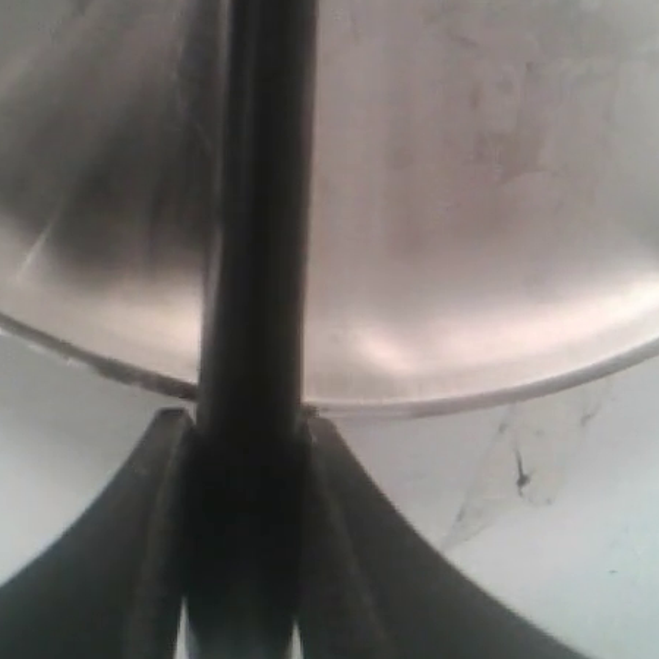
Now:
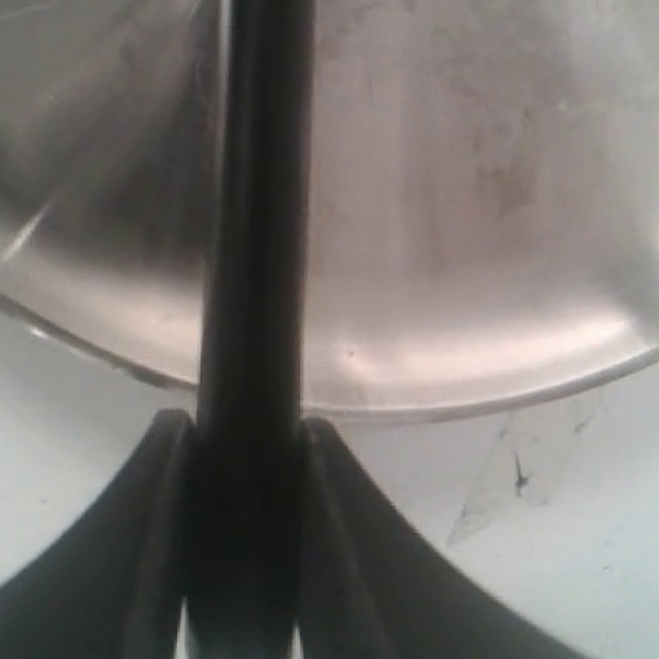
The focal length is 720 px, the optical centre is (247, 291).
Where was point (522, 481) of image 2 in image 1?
[523, 479]
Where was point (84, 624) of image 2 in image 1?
on the gripper
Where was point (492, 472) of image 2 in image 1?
[492, 469]
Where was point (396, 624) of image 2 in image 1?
on the gripper
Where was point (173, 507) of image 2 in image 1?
on the gripper
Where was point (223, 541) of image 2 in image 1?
on the gripper
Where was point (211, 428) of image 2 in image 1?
on the gripper
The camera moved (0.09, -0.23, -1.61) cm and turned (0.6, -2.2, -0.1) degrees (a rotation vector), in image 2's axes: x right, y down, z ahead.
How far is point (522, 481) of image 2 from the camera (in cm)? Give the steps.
In image 1: (523, 479)
Lens distortion: small
With the camera's turn undone = (523, 479) rotated by (-0.6, 2.2, 0.1) degrees = (556, 491)
Shift in x = 556 − 522 = 34 px
Pixels from centre = 556 − 247 = 309 px
Depth = (focal length × move right − pixels from centre × move ahead) ÷ shift = (720 × 0.09 − 309 × (-1.61)) ÷ 34 = (64.8 − (-497.49)) ÷ 34 = 562.29 ÷ 34 = 16.5 cm
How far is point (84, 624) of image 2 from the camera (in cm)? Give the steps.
In image 1: it moves with the camera, so can't triangulate
Estimated depth ≈ 6.4 cm
